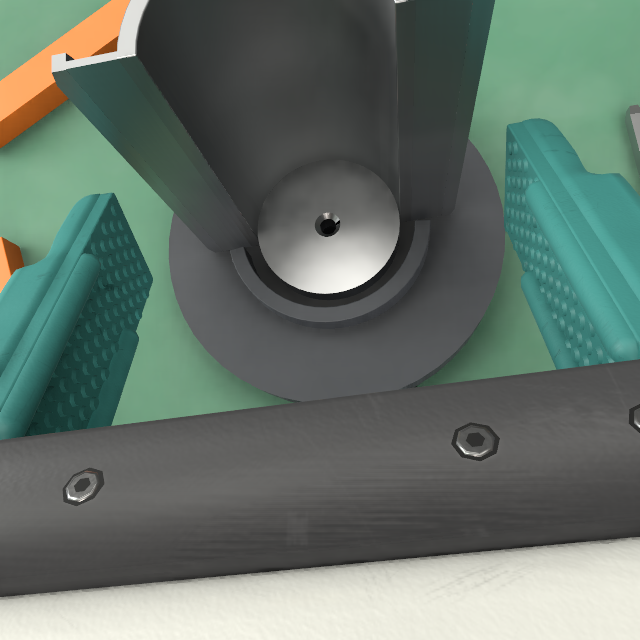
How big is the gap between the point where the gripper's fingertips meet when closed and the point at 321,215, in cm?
4.7

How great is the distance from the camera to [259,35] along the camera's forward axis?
14.1 cm

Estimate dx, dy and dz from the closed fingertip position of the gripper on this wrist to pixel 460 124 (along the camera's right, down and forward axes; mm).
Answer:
(36, -20, -5)

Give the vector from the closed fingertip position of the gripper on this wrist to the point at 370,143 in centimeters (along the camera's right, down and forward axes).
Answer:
(1.7, -2.5, 2.9)

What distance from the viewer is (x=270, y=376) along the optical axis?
0.195 m

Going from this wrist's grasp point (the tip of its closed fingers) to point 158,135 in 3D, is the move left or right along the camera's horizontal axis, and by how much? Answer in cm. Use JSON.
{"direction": "left", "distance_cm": 3.5}

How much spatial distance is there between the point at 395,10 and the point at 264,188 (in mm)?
97

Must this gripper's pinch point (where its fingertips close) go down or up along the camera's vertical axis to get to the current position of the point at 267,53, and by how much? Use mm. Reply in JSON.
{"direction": "up", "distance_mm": 38}

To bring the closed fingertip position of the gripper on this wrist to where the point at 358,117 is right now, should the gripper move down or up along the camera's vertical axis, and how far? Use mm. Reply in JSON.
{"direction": "up", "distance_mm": 30}

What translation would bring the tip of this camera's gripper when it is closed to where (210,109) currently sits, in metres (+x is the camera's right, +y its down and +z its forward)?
(-0.026, -0.024, -0.003)

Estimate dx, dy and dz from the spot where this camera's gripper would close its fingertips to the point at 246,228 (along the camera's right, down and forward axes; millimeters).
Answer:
(-22, -1, 40)

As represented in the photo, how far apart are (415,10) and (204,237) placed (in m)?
0.107

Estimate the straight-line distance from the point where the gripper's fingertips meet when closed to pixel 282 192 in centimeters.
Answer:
5.3

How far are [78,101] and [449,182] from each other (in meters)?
0.103

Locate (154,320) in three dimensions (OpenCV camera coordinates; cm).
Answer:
(-6.1, 0.0, 22.0)

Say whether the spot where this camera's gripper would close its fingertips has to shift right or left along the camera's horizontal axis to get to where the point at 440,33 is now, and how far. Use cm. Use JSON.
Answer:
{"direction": "right", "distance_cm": 2.5}

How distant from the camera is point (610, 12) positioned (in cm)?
22.4

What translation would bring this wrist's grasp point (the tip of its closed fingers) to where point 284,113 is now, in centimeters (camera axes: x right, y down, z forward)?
(-0.9, -3.2, 2.1)

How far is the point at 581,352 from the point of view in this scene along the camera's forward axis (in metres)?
0.106

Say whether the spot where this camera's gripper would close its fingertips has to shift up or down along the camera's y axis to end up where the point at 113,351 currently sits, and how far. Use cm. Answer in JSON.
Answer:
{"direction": "down", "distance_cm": 3.6}
